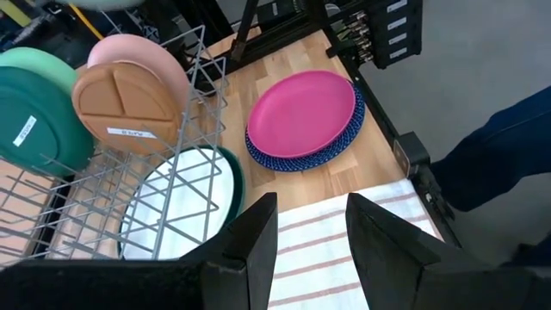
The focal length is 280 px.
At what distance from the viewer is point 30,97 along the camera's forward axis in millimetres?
526

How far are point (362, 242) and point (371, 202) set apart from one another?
0.046ft

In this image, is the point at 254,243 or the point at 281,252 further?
the point at 281,252

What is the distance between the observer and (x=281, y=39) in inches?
26.49

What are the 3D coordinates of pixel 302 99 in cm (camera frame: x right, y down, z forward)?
(4.7, -11.0, 52.6)

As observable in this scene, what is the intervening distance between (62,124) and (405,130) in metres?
1.191

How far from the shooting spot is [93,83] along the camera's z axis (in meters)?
0.465

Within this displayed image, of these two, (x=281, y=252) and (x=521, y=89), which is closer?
(x=281, y=252)

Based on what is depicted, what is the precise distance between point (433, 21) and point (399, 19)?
44.10 inches

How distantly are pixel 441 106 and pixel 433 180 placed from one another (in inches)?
42.12

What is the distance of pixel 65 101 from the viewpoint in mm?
549

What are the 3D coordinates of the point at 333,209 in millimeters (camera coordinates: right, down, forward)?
(79, 73, 395)

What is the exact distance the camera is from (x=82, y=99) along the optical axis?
19.27 inches

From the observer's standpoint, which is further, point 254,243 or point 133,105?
point 133,105

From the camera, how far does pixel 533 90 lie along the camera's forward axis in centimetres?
109.2

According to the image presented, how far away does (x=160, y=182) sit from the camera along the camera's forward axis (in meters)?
0.530

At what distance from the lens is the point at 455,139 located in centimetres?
111.1
